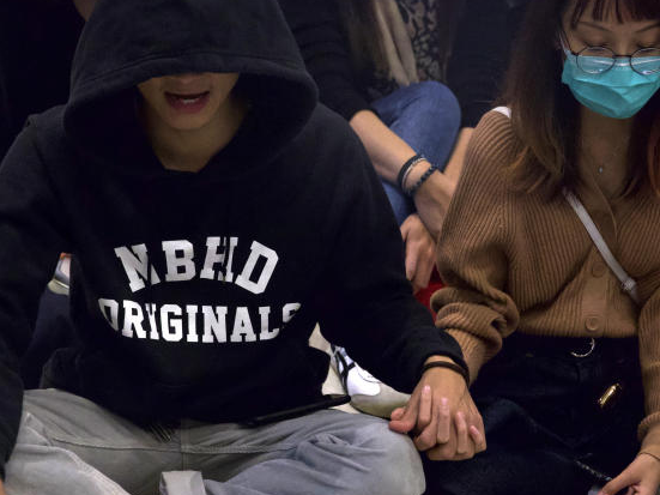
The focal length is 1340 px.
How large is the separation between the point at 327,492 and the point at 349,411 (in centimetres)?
38

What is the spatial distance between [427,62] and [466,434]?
114 cm

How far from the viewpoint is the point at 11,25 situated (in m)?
2.30

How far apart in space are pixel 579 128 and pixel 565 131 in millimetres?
29

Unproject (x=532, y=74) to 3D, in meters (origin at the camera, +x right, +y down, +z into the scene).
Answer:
(0.30, -0.26, 1.98)

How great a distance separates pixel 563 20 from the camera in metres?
1.95

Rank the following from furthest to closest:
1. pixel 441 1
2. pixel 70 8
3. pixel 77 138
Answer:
pixel 441 1 > pixel 70 8 > pixel 77 138

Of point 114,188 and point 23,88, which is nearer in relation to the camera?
point 114,188

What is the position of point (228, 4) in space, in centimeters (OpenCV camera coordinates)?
(-13, -31, 170)

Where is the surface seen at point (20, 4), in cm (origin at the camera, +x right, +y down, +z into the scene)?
(-52, -41, 229)

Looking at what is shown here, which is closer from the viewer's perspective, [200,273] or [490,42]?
[200,273]

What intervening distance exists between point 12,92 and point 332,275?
2.44 feet

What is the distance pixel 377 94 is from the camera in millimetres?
2763

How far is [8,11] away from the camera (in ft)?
7.53

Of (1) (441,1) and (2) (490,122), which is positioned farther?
(1) (441,1)

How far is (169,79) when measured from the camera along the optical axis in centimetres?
173

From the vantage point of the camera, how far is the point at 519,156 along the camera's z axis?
1.99 meters

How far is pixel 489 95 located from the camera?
2.75 m

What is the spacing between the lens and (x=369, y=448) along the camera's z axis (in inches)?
72.2

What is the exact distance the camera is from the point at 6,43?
7.56ft

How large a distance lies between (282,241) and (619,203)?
52 cm

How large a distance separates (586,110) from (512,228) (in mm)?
215

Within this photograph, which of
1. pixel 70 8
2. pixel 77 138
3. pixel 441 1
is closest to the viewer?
pixel 77 138
